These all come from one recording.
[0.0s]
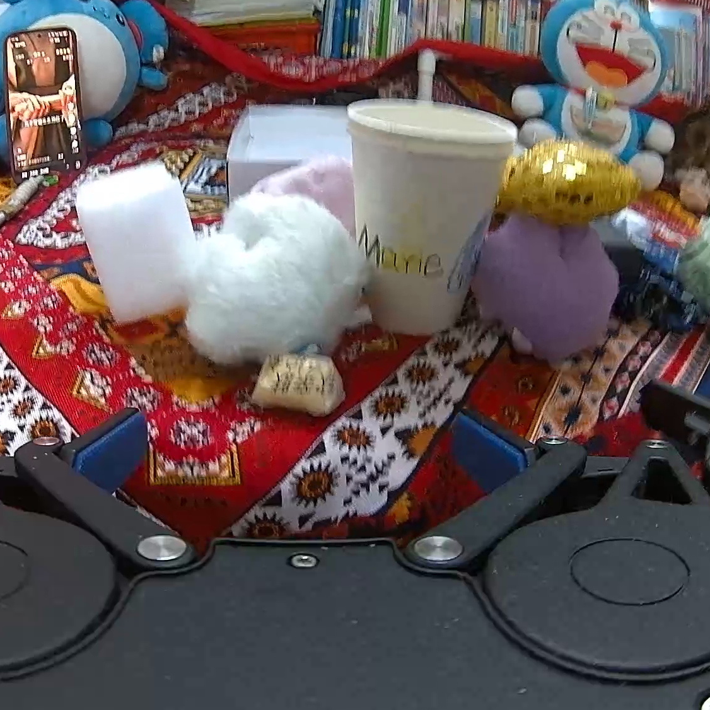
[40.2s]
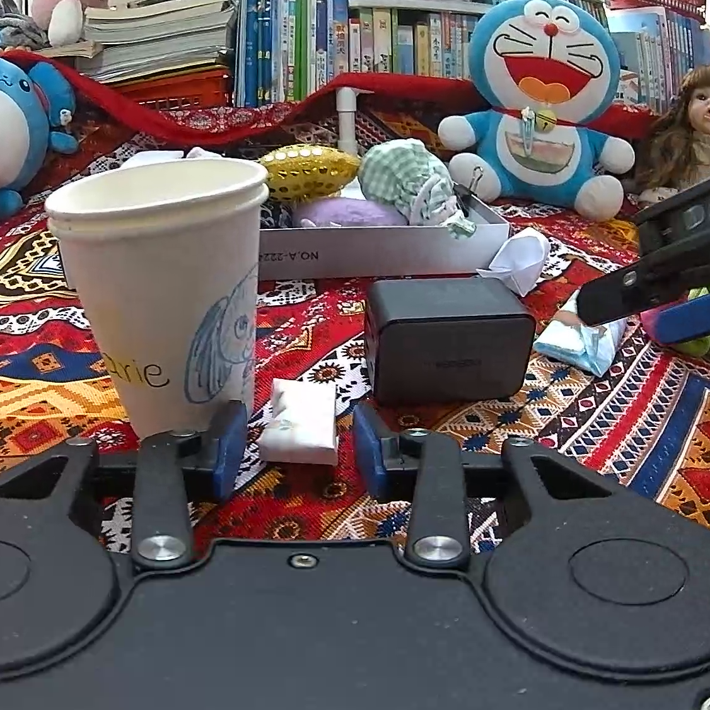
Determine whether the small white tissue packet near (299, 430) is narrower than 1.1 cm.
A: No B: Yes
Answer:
A
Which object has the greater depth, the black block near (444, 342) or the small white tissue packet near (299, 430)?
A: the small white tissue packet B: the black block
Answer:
B
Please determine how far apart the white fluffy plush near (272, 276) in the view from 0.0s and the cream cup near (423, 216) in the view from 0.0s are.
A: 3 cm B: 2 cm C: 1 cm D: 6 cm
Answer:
D
